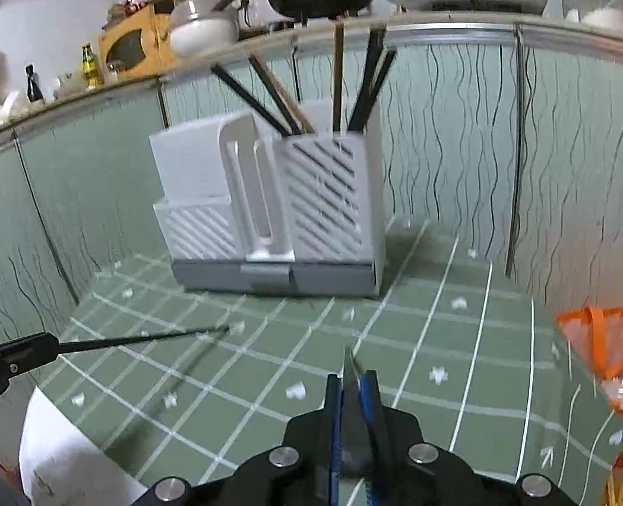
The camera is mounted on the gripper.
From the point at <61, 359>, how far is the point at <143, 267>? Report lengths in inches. 7.4 inches
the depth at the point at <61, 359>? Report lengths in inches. 13.4 inches
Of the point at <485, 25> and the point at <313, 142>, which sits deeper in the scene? The point at <485, 25>
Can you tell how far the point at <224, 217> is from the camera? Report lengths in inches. 14.3 inches
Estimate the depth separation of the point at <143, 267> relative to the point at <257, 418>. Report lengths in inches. 9.8 inches
